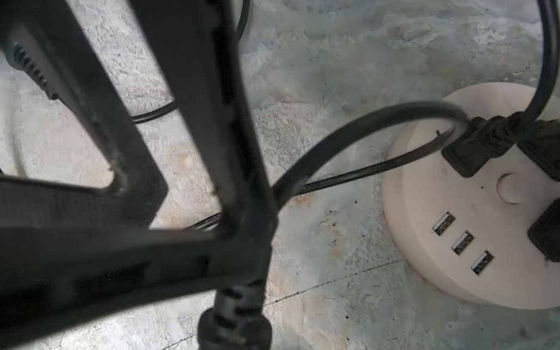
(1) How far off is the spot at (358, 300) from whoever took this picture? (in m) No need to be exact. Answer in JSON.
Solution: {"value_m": 0.21}
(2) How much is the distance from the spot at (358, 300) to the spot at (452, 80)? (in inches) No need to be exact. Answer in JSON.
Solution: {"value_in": 5}
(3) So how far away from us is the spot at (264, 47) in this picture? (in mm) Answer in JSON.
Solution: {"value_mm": 238}
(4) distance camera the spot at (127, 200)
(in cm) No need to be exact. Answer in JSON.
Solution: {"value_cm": 9}
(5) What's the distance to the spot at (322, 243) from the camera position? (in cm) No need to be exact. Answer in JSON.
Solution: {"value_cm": 22}
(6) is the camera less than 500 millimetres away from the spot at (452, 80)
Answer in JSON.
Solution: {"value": true}
